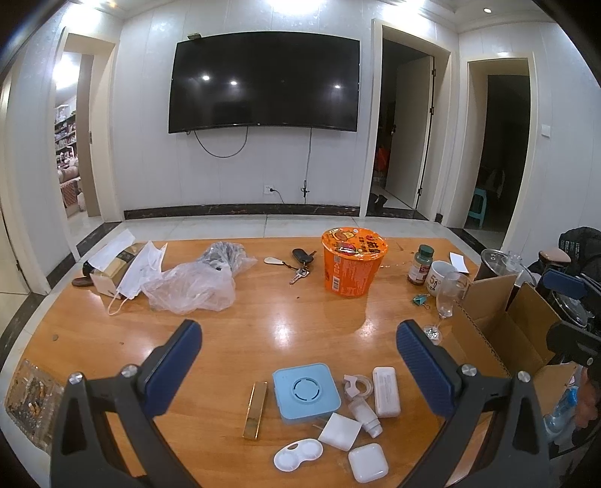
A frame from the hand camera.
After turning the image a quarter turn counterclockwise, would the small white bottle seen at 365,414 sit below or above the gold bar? Above.
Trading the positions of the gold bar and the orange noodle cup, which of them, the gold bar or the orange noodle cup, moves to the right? The gold bar.
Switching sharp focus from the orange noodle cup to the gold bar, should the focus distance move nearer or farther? Nearer.
